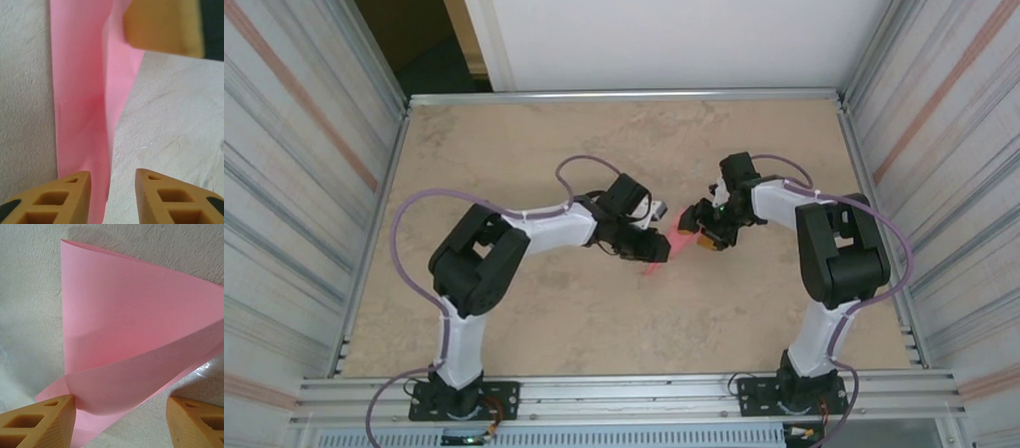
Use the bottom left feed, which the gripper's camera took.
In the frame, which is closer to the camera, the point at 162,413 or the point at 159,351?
the point at 159,351

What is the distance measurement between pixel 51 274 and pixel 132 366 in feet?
0.214

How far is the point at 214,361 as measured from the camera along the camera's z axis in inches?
2.66

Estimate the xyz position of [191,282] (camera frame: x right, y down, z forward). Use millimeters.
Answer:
(26, -17, 59)

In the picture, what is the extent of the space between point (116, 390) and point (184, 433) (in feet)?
0.126

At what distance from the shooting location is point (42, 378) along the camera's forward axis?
0.166 meters

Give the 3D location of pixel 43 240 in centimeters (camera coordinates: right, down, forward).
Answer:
(-3.4, -4.7, 9.4)

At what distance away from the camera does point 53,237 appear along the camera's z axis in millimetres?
89

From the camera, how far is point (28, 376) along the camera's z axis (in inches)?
7.25

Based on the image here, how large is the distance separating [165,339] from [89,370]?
0.052 meters

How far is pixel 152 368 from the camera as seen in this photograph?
0.081 m

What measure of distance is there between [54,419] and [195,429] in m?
0.050

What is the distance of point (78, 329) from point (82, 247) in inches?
1.62

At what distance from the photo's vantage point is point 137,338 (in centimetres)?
7.9

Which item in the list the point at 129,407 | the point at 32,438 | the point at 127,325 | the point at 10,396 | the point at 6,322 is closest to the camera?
the point at 32,438

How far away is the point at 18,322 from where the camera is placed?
14.9 cm

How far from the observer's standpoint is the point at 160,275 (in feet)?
0.211

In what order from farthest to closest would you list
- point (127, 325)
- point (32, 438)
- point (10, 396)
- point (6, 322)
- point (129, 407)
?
point (10, 396) → point (6, 322) → point (129, 407) → point (127, 325) → point (32, 438)

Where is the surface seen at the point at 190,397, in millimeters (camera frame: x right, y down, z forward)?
(35, 27, 81)

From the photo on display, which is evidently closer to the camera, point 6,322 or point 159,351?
point 159,351

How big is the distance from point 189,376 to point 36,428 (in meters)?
0.061

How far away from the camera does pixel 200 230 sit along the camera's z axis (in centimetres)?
5.3

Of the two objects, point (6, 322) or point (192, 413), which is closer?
point (192, 413)
